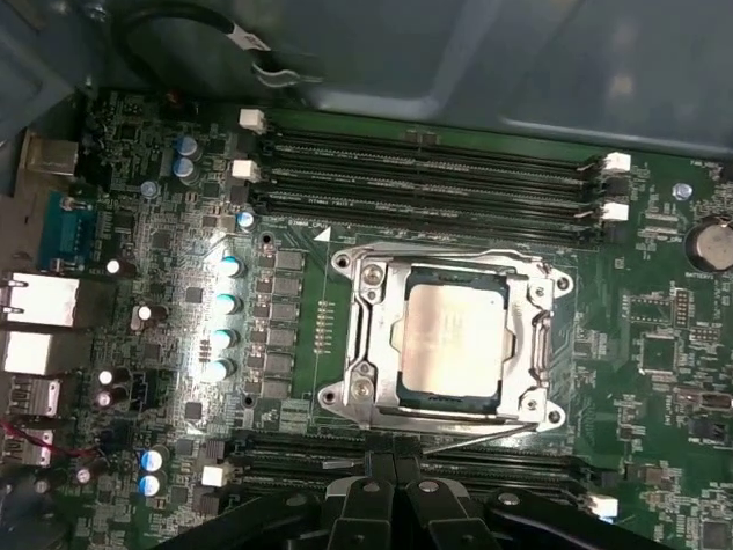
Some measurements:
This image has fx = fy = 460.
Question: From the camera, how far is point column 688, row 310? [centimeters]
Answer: 20.2 centimeters

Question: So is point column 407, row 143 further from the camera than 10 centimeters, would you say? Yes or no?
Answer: yes

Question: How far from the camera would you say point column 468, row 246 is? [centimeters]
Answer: 19.6 centimeters

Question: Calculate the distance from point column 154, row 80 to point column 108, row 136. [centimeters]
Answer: 4.0 centimeters

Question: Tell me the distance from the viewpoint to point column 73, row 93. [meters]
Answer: 0.147 meters

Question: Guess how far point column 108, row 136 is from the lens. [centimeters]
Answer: 19.3 centimeters

